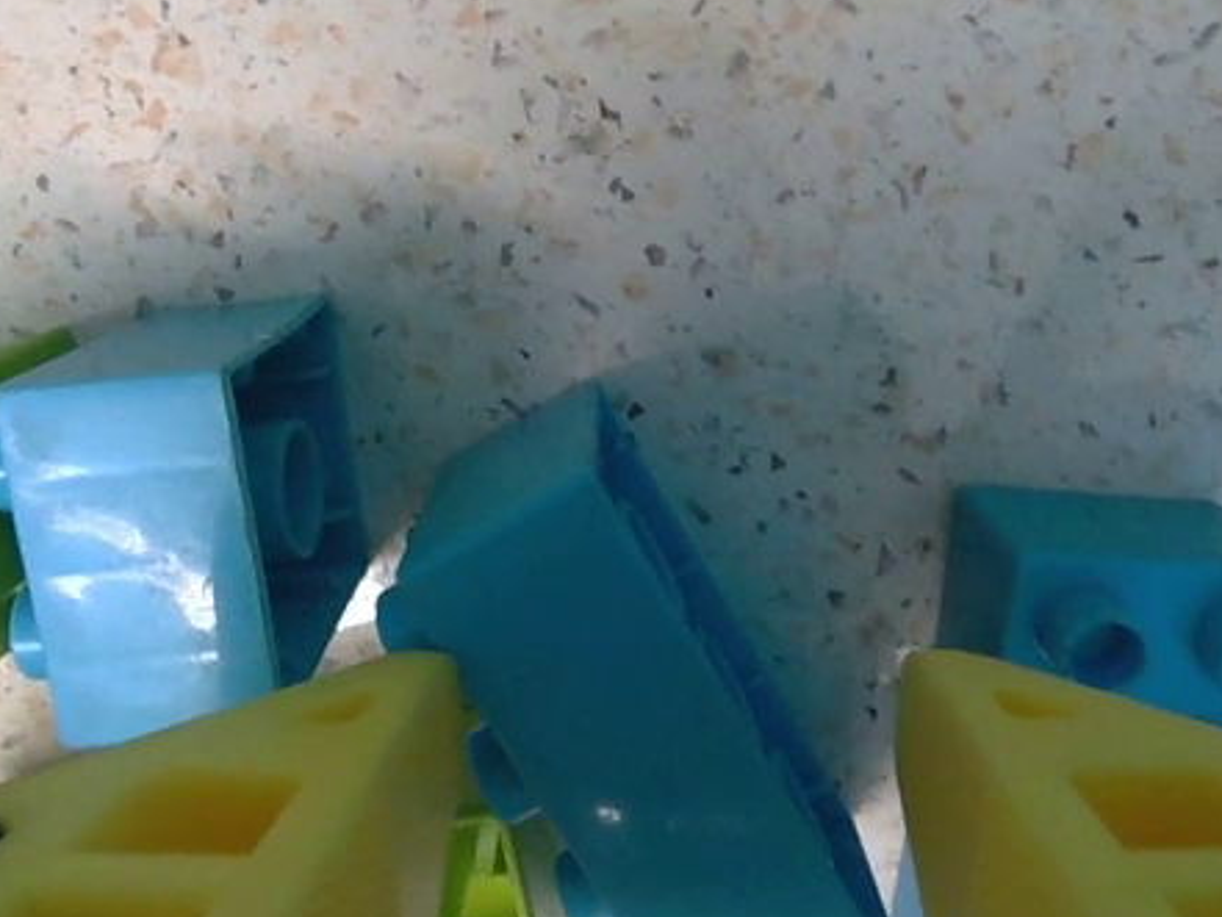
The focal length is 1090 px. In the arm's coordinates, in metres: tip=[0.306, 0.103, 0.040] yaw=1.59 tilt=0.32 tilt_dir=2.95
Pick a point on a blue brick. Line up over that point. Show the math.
Blue brick: at (641, 729)
Going straight down, the gripper lands at: (676, 702)
Gap right in the image ≈ -0.003 m
Gap up in the image ≈ -0.002 m
Image right, in the arm's axes = (cos(yaw), sin(yaw)) = (cos(1.59), sin(1.59)) = (-0.019, 1.000)
Image up, in the arm's axes = (-sin(yaw), cos(yaw)) = (-1.000, -0.019)
Move = gap right × image right + gap up × image up = -0.003 × (-0.019, 1.000) + (-0.002) × (-1.000, -0.019) = (0.002, -0.003) m
Goal = tip + move = (0.306, 0.103) + (0.002, -0.003) = (0.308, 0.100) m
Length of the move = √(0.002² + (-0.003)²) = 0.004 m
Lined up before the move (within 0.02 m)? 0.004 < 0.02, so yes
